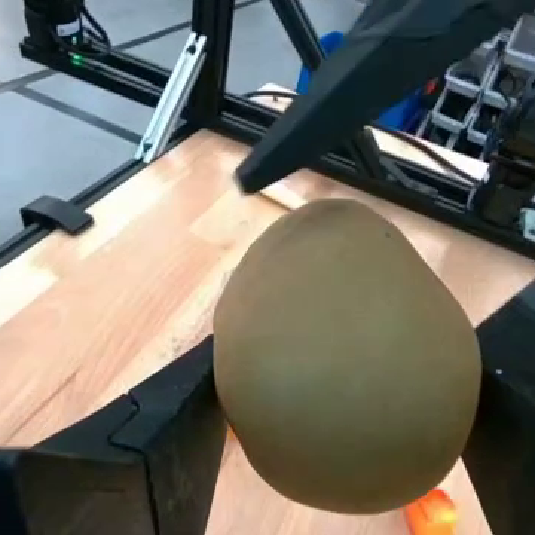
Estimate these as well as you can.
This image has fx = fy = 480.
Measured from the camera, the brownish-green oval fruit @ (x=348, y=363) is 69 millimetres away.
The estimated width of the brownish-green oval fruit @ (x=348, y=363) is 42 millimetres.
